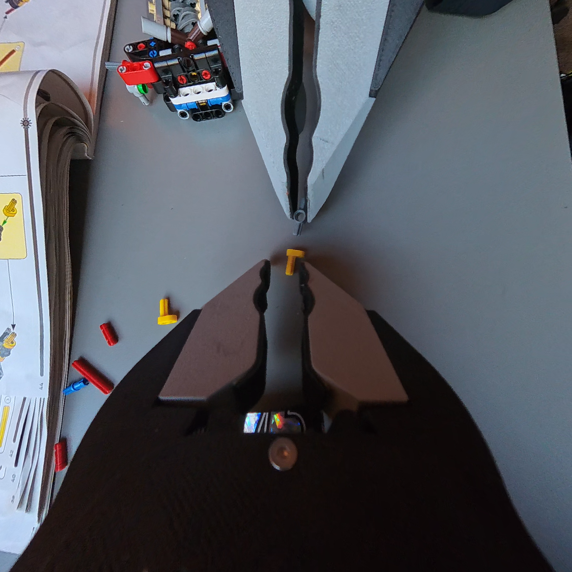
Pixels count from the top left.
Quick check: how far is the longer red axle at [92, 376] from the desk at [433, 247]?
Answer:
~9.0 in.
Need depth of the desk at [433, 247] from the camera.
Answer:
~5.9 in.
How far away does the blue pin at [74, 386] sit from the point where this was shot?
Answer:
~5.9 in.
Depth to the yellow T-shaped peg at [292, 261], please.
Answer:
~6.0 in.
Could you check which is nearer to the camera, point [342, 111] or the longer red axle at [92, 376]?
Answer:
Point [342, 111].
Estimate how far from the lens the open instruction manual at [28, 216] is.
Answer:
~5.6 in.
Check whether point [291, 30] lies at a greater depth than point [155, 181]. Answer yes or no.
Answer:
No.
